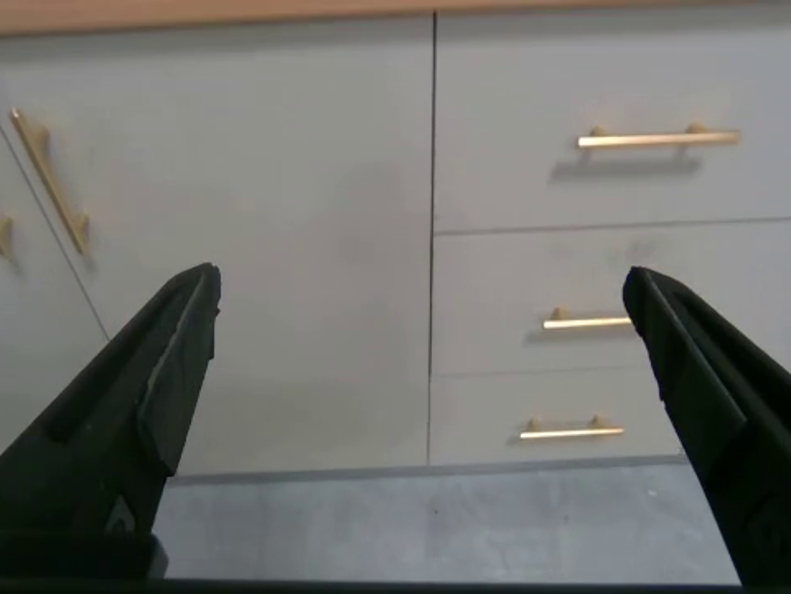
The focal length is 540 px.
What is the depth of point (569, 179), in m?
0.511
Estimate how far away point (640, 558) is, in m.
0.810
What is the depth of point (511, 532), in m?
0.842
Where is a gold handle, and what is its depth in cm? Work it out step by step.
Position in the image: (33, 134)
Edge pixels: (27, 119), (86, 245)
Span in the image = √((86 - 27)² + (245 - 119)²) = 139 px
Real span ≈ 12.7 cm
Depth = focal length × real span / span in the image = 540 × 12.7 / 139 = 49.3 cm
